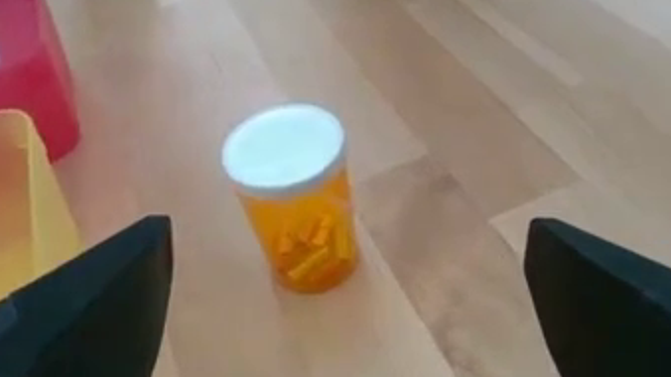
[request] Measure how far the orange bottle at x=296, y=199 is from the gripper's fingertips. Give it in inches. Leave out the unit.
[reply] 4.5
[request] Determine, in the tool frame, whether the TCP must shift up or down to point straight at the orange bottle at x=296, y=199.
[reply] down
